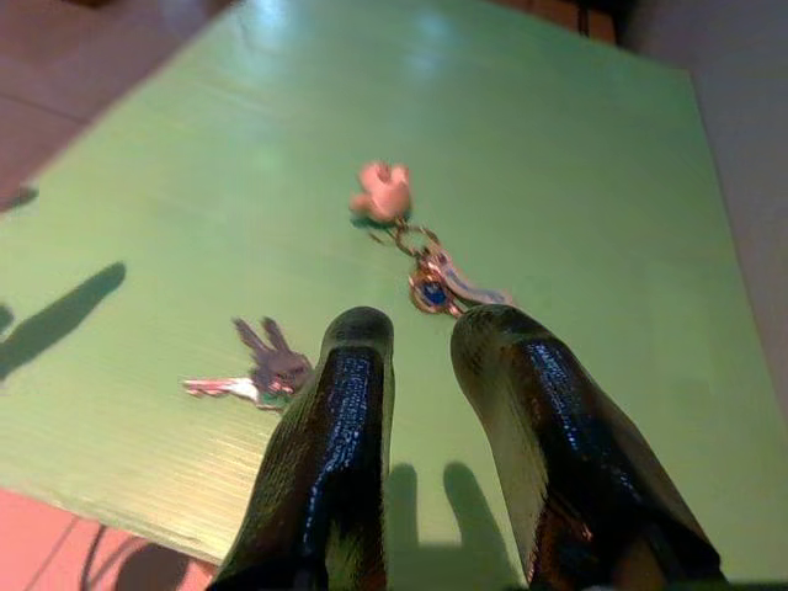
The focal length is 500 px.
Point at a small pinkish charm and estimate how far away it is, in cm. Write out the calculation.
Position in the image: (384, 202)
Edge pixels: (375, 220), (390, 167)
Span in the image = sqrt((390 - 375)**2 + (220 - 167)**2) = 55 px
Actual span ~ 3.5 cm
Distance from the camera = focal length * actual span / span in the image = 500 * 3.5 / 55 = 31.8 cm
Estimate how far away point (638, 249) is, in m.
0.352
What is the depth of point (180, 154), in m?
0.323
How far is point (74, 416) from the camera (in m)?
0.218
